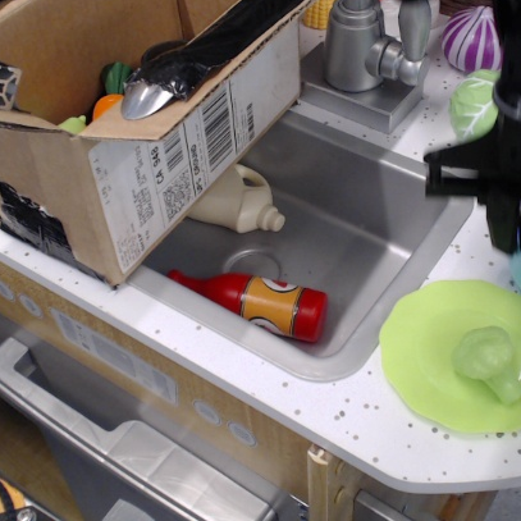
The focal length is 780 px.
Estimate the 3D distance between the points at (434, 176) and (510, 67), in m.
0.080
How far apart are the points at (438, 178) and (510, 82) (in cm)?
7.4
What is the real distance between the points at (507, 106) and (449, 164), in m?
0.052
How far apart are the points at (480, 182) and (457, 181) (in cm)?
1.2
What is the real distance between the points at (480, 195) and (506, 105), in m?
0.070
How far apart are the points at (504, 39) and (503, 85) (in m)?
0.021
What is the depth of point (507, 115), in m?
0.353
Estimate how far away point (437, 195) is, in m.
0.414
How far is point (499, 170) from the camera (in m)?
0.387
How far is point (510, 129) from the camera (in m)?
0.364
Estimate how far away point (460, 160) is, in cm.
39.3
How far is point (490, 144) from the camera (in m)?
0.399
